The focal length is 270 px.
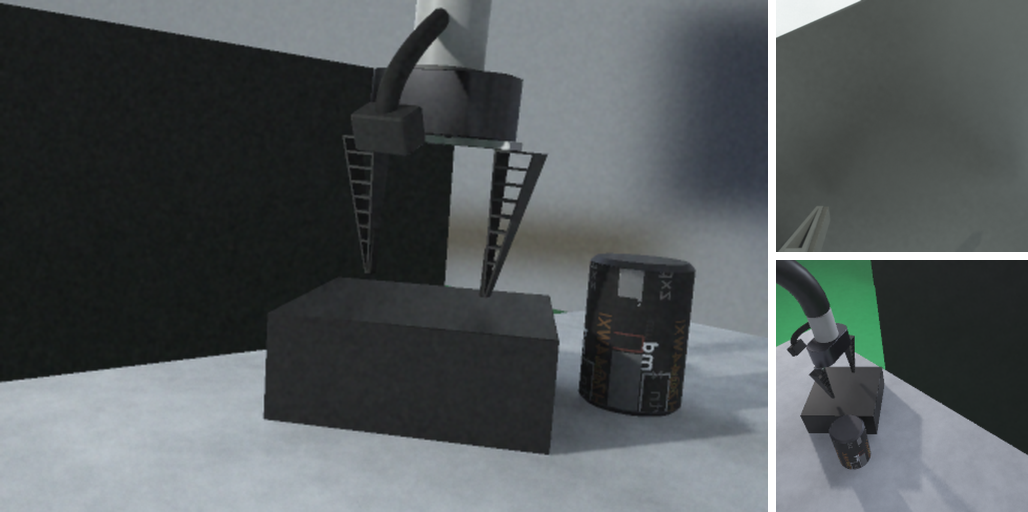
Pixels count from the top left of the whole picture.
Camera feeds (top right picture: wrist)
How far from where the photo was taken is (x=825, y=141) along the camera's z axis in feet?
0.39

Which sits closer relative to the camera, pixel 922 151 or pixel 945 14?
pixel 945 14

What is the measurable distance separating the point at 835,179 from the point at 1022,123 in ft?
0.29

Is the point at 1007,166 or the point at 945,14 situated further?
the point at 1007,166

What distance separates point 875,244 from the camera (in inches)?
5.79

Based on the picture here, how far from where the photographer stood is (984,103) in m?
0.12

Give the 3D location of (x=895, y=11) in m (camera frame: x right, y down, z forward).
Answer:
(-0.002, -0.040, 0.097)

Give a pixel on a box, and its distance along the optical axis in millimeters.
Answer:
(908, 126), 117 millimeters

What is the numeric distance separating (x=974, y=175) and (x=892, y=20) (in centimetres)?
7.9

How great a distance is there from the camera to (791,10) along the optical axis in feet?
0.52

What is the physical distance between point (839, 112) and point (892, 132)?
0.02 meters

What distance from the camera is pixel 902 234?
145mm

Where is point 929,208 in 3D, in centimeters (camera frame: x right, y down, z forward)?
(1.4, 4.2, 13.8)

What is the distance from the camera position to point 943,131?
4.70 inches

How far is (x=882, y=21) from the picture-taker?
0.322 feet

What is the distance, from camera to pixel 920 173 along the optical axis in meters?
0.13
